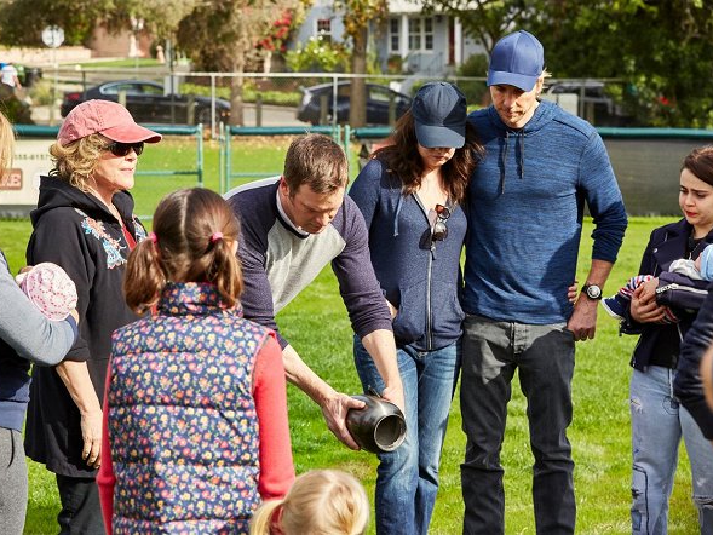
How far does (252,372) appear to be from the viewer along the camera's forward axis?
114 inches

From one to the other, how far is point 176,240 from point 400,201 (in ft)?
6.38

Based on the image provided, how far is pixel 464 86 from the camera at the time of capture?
99.3 ft

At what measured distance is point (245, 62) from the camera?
34500mm

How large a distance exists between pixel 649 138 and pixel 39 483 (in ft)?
43.6

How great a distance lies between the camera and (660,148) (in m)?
17.7

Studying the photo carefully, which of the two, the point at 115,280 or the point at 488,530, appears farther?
the point at 488,530

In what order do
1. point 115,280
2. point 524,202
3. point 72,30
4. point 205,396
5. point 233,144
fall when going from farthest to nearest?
point 72,30, point 233,144, point 524,202, point 115,280, point 205,396

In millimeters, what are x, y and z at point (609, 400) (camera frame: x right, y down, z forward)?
(1728, 906, 8088)

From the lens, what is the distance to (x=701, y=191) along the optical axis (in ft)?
15.1

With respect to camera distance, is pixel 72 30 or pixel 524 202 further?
pixel 72 30

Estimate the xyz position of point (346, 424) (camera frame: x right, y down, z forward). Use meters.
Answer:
(-0.03, 0.50, 3.78)

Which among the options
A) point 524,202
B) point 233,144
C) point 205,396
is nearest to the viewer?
point 205,396

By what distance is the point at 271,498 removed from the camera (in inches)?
116

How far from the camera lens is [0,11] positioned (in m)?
29.9

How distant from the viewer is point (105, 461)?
3.06m

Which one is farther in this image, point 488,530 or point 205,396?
point 488,530

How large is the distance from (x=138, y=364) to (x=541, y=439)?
2.47m

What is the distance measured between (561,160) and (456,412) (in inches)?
126

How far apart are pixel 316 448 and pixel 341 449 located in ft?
0.49

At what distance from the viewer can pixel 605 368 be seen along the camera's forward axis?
897cm

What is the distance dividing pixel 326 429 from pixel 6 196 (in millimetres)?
10798

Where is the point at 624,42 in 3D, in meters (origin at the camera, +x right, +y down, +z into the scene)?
(6.15, -5.16, 27.21)
